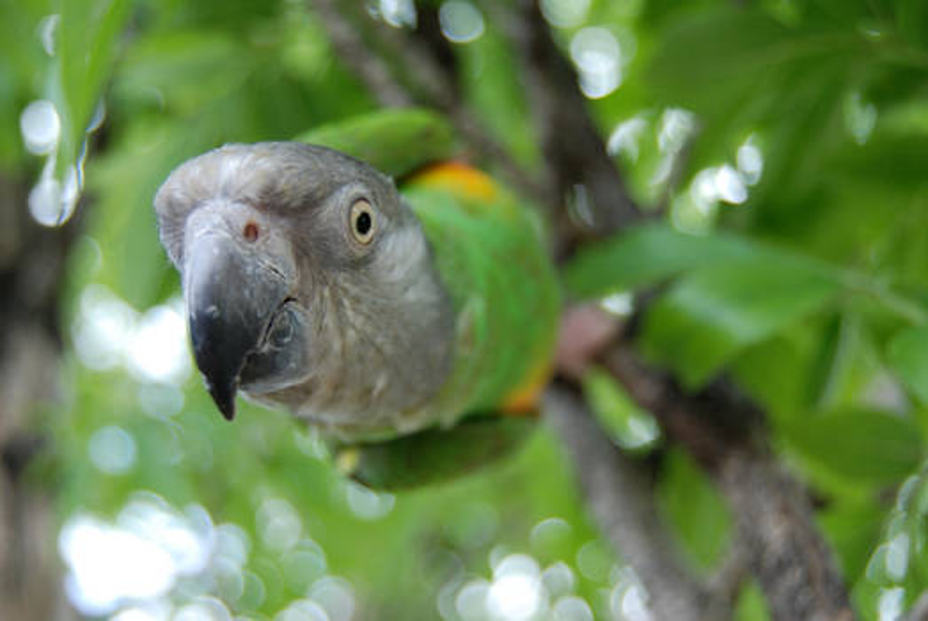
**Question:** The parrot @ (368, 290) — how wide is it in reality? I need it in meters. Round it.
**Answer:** 0.07m

